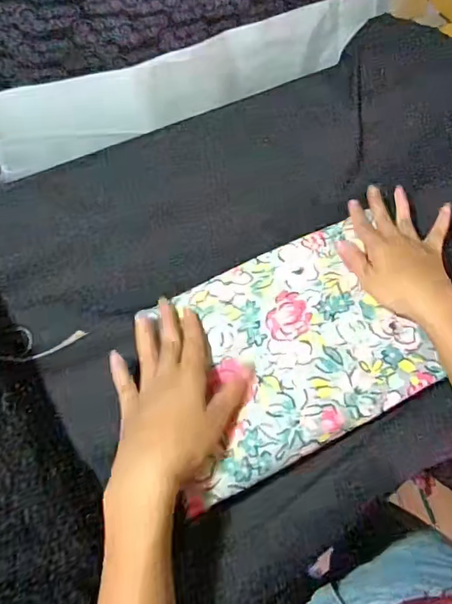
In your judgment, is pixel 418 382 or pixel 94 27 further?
pixel 94 27

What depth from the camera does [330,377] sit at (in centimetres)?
45.2

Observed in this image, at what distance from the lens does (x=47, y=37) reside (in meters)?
0.655

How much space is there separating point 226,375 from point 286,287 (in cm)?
9.5

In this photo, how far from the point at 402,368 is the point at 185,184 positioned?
0.345 metres

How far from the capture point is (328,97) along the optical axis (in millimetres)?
611

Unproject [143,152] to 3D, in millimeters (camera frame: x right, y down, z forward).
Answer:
(-102, -191, 623)

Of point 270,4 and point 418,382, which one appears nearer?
point 418,382

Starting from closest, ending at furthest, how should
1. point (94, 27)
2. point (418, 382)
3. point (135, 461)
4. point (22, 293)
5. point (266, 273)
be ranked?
point (135, 461), point (418, 382), point (266, 273), point (22, 293), point (94, 27)

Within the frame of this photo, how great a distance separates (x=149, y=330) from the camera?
0.495m

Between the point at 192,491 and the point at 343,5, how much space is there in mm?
738

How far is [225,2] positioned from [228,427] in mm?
586

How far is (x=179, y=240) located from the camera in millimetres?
623

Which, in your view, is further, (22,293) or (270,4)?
(270,4)

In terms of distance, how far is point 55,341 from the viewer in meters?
0.560

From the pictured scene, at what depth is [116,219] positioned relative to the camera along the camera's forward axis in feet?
2.036

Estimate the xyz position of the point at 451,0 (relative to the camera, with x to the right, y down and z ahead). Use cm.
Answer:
(36.8, -49.4, 67.2)

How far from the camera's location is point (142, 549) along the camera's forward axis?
0.388 metres

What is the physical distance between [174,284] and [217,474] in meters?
0.231

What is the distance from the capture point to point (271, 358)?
0.477 m

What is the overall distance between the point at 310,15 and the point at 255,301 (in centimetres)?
55.1

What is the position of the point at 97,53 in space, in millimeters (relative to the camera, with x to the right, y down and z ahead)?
(-186, -357, 690)

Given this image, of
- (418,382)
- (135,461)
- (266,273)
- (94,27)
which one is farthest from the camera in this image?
(94,27)
